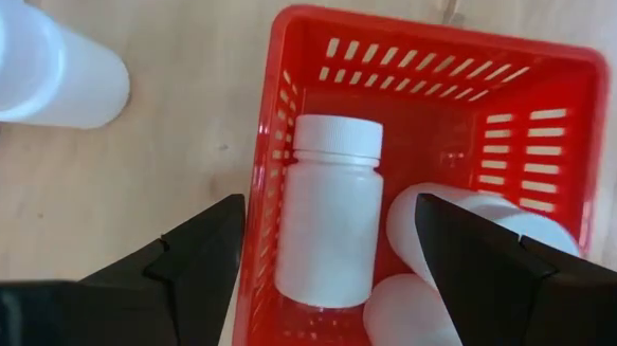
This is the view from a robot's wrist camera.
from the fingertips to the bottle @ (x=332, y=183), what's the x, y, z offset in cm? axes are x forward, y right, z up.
(1.8, -0.1, 0.7)
